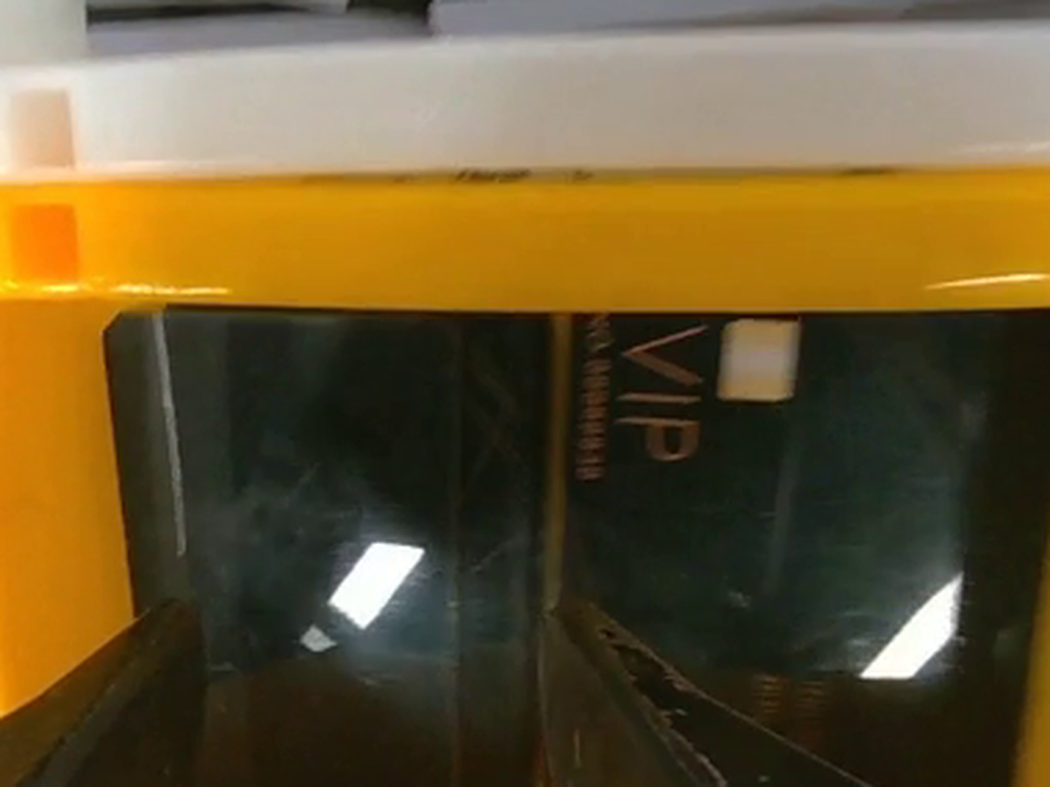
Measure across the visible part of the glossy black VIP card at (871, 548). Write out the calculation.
Physical size: about 6.7 cm
Edges: (566, 505), (1041, 573)
Apparent size = sqrt((1041 - 566)^2 + (573 - 505)^2) = 480 px
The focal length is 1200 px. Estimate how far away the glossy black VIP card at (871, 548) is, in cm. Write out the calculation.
Distance = focal length * physical size / apparent size = 1200 * 6.7 / 480 = 16.8 cm
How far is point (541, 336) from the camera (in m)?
0.174
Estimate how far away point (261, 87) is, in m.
0.100
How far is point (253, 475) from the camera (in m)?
0.189
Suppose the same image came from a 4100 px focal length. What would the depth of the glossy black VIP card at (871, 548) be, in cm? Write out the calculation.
Distance = focal length * physical size / apparent size = 4100 * 6.7 / 480 = 57.2 cm
